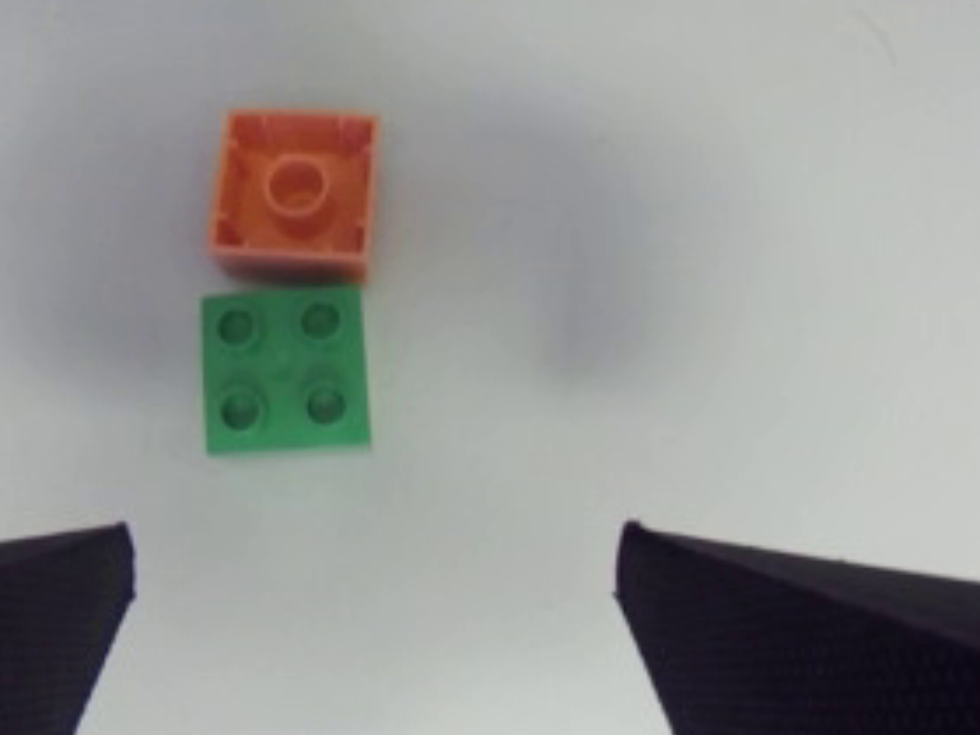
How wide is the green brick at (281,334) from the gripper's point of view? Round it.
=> The real-world width of the green brick at (281,334) is close to 3 cm.
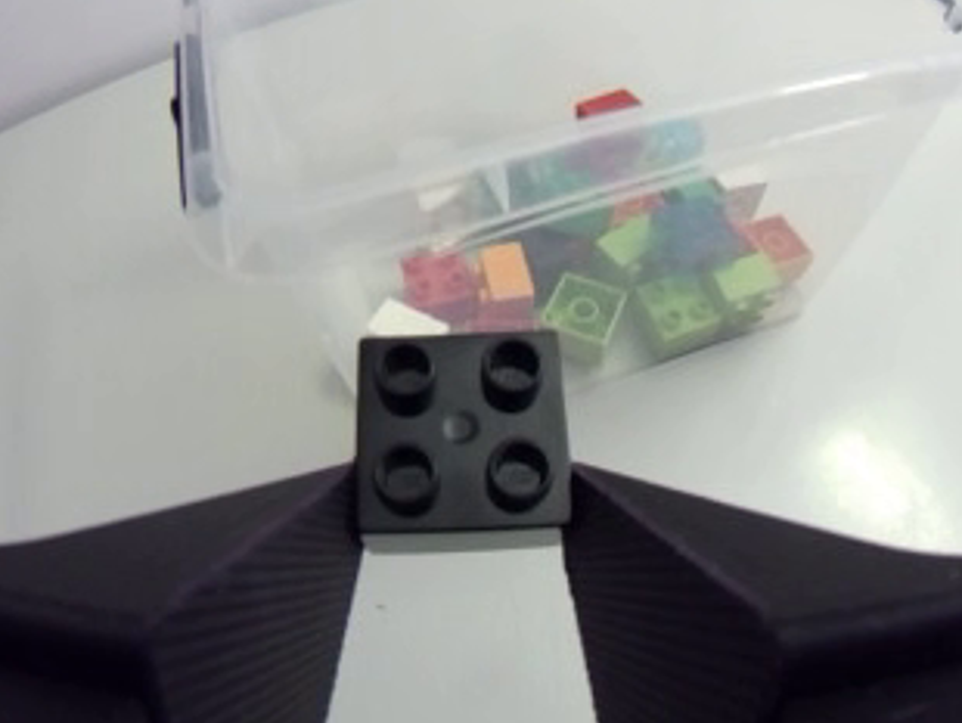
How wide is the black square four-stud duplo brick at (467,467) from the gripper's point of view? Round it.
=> The real-world width of the black square four-stud duplo brick at (467,467) is close to 3 cm.
